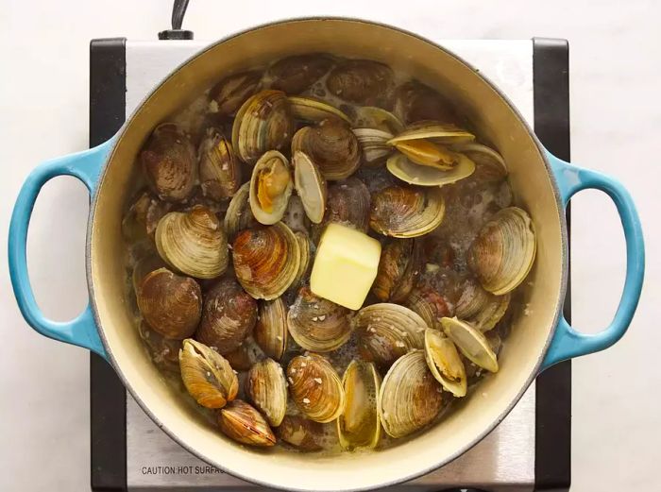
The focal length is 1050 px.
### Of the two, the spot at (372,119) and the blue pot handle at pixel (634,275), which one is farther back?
spot at (372,119)

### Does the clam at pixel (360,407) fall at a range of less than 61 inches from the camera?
yes

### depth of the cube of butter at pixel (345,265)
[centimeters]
63.4

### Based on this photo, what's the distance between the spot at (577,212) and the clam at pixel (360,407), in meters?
0.189

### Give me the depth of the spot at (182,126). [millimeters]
646

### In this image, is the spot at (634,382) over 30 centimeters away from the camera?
yes

